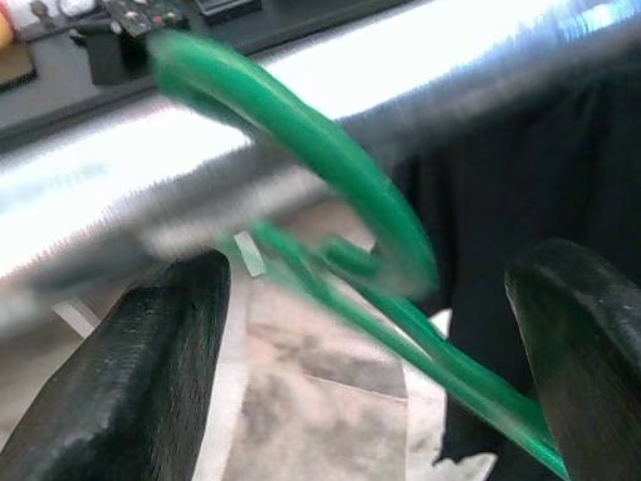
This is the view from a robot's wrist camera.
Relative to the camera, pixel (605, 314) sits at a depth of 6.8 cm.
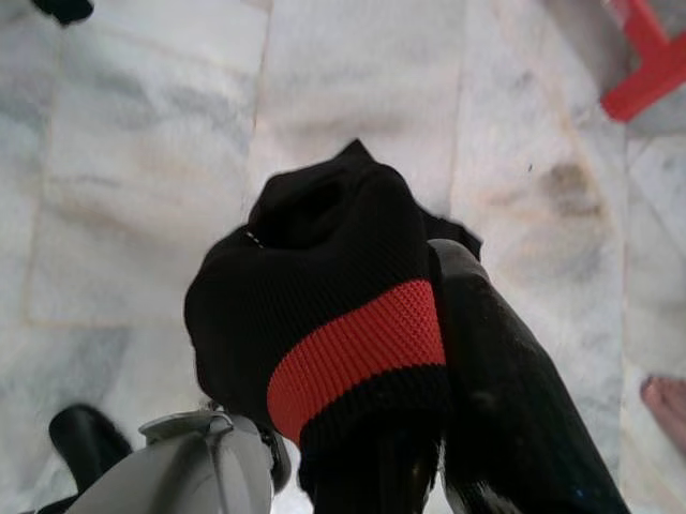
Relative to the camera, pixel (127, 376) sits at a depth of 56.7 cm.
